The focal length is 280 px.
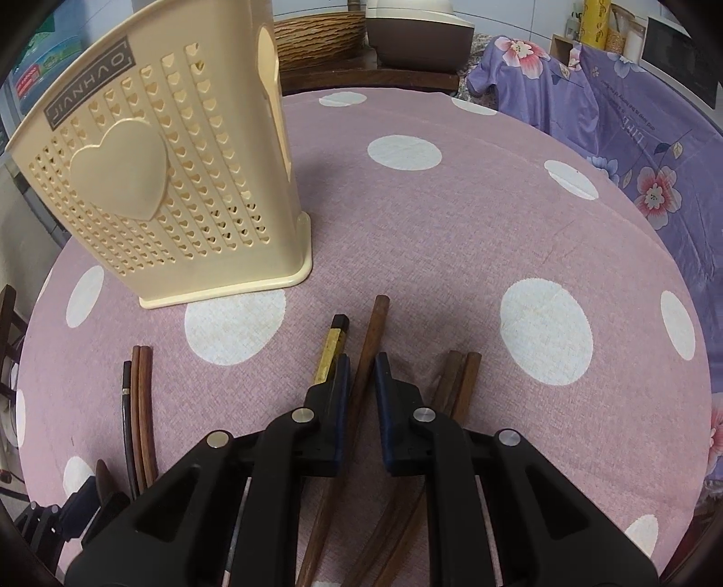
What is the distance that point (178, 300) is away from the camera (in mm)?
150

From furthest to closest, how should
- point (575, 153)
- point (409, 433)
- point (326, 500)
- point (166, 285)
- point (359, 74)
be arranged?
1. point (359, 74)
2. point (575, 153)
3. point (166, 285)
4. point (326, 500)
5. point (409, 433)

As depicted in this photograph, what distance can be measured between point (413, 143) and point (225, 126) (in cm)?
21.2

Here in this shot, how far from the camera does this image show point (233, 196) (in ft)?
0.329

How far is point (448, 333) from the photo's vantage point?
0.443 ft

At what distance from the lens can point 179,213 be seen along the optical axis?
0.101 m

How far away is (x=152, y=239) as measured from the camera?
0.353 feet

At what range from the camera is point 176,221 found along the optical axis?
0.335 ft

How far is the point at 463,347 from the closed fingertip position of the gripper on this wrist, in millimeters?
51

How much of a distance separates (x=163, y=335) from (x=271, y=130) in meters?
0.137

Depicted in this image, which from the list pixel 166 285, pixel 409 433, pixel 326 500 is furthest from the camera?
pixel 166 285

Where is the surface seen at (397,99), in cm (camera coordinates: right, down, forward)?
(5.0, -27.0, 31.9)

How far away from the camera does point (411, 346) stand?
133 millimetres

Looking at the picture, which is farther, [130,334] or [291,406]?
[130,334]

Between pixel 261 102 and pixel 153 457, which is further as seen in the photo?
pixel 153 457

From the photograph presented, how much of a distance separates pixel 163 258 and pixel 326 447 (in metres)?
0.126

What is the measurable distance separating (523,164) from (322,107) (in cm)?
26.1

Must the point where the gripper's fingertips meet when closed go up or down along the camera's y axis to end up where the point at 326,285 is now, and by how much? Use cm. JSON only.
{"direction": "up", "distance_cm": 4.0}

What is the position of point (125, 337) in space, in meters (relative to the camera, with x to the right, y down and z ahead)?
(-0.166, 0.032, 0.141)

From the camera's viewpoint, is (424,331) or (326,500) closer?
(326,500)

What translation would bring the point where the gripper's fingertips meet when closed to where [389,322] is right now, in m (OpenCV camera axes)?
(0.013, -0.021, 0.012)

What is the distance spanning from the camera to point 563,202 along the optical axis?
192 millimetres

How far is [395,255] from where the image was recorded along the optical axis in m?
0.164

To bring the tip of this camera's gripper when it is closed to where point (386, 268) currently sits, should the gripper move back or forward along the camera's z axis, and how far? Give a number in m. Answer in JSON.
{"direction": "forward", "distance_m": 0.030}

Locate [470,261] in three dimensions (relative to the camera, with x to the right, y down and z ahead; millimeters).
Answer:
(66, -19, 159)

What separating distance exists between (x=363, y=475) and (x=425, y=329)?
0.252 ft

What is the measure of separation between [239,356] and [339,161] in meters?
0.180
